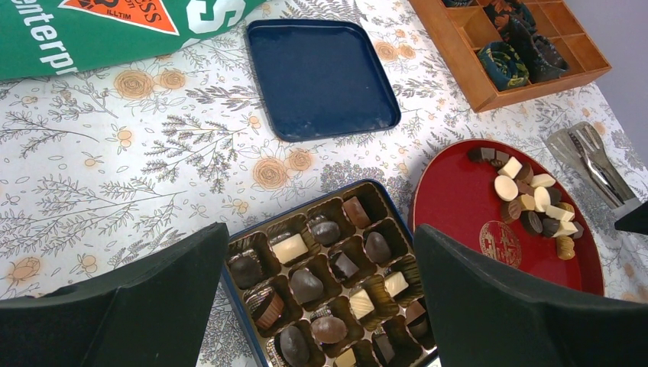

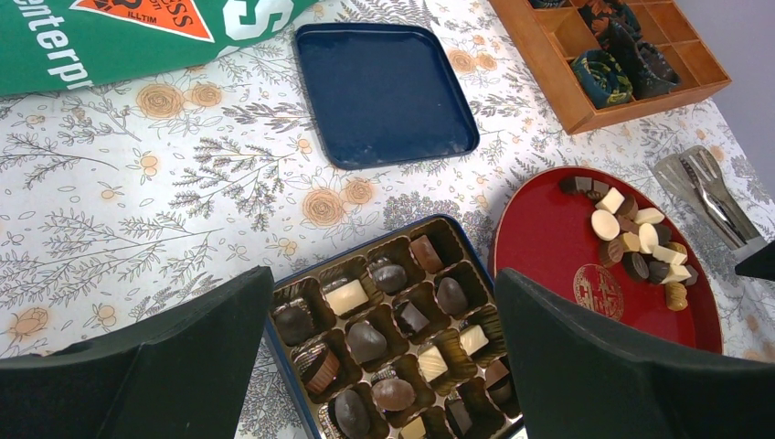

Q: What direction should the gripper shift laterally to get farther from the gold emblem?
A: Left.
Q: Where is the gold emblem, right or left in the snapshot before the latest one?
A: Right.
